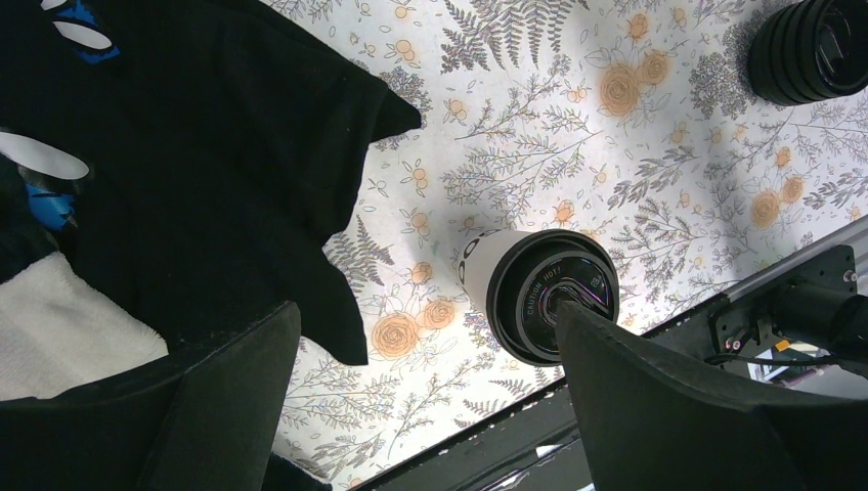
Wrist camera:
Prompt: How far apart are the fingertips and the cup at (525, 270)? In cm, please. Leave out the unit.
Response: 12.2

